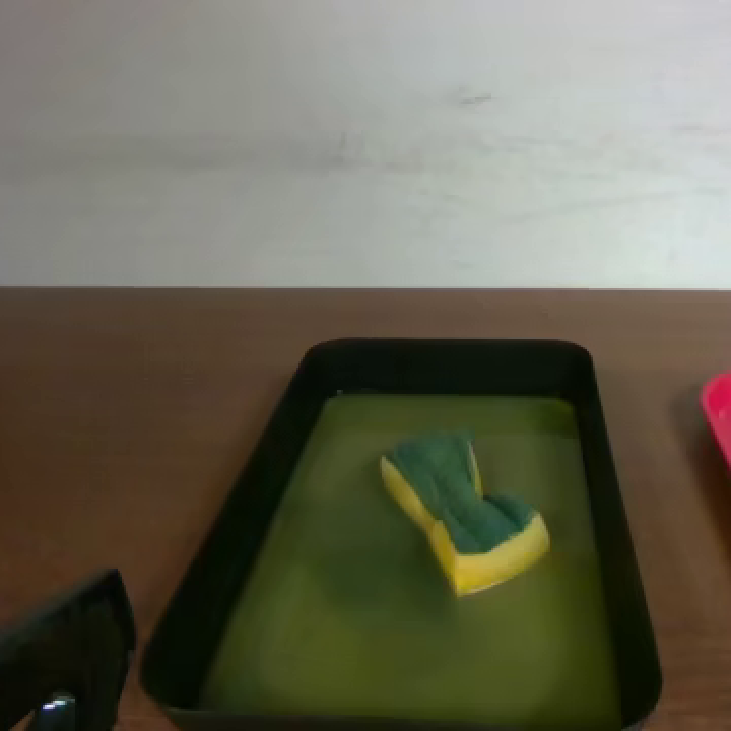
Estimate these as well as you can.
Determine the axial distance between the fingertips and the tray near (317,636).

13.8 cm

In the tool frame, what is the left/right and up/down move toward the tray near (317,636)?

Left: 6.3 cm, down: 16.3 cm

